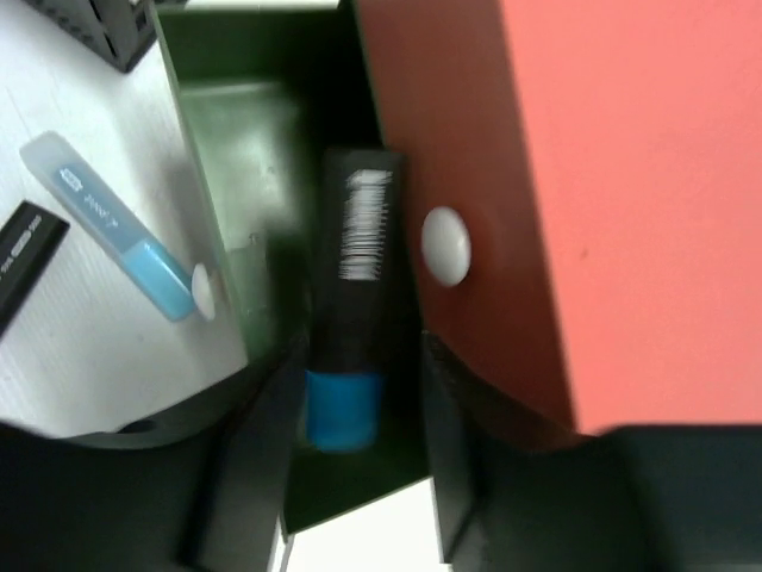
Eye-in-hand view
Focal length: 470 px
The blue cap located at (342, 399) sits fifteen centimetres from the camera.
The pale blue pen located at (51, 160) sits twenty-four centimetres from the camera.
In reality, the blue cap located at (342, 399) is two centimetres wide.
